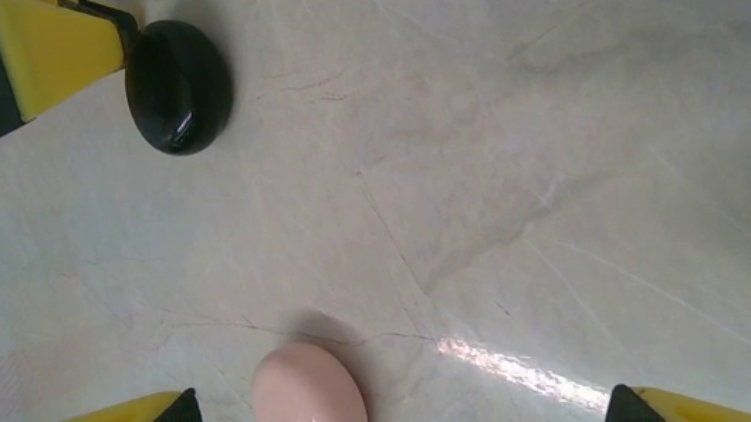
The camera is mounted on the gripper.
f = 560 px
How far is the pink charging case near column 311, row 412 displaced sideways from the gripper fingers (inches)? left by 1.1 in
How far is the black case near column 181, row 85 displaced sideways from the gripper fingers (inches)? left by 3.0 in
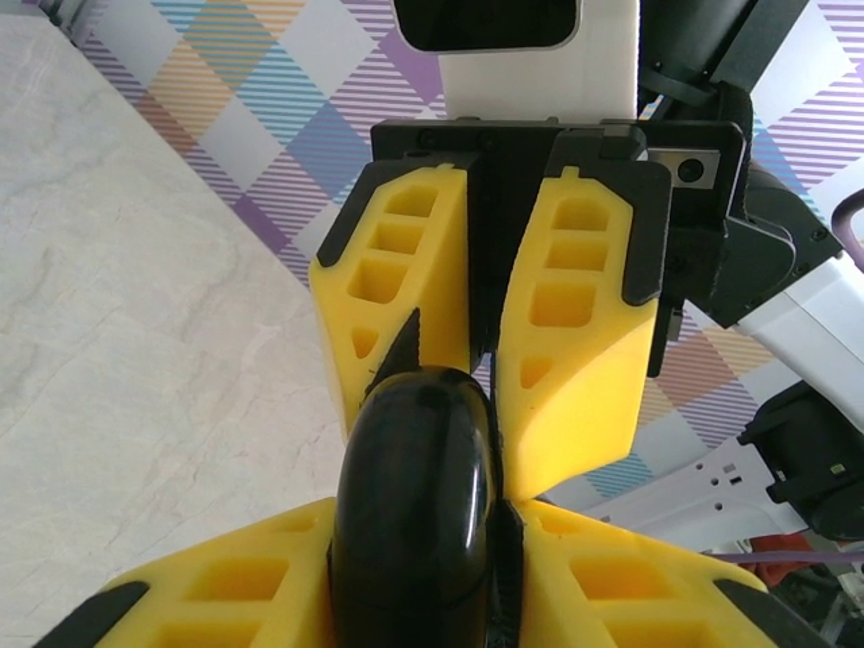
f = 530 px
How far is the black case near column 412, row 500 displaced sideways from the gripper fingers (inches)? left by 0.1 in
